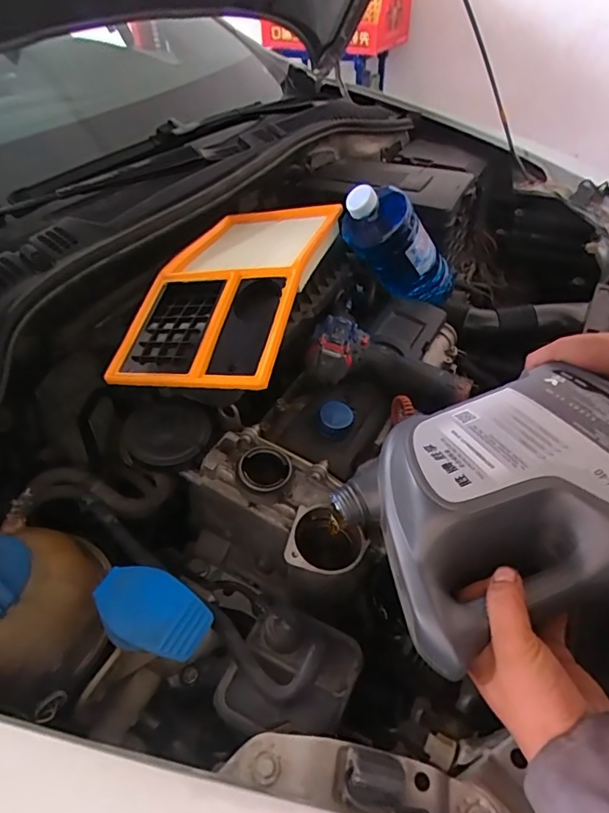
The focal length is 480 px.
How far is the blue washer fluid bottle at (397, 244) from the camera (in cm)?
72.3
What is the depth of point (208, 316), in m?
0.568
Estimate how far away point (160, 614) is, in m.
0.370
